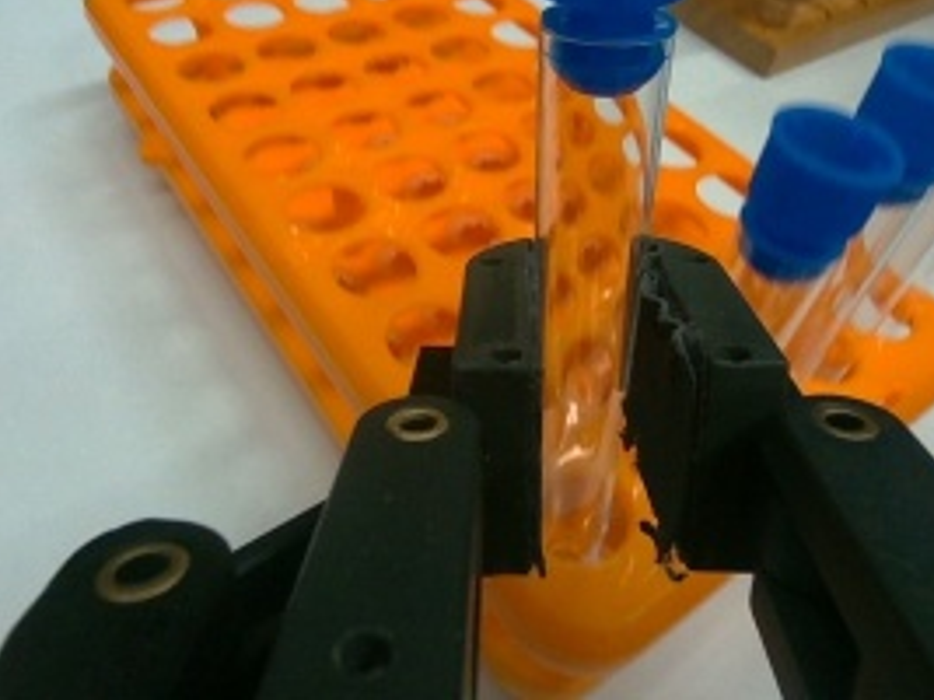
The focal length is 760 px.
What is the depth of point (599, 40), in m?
0.068
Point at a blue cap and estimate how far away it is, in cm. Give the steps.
Location: (827, 173)
Edge pixels: (753, 175), (864, 217)
Size in pixels = √((864 − 753)² + (217 − 175)²) = 119 px
True size ≈ 1.4 cm
Distance from the camera = focal length × true size / size in pixels = 760 × 1.4 / 119 = 8.9 cm
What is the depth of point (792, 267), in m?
0.091
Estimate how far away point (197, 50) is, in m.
0.212
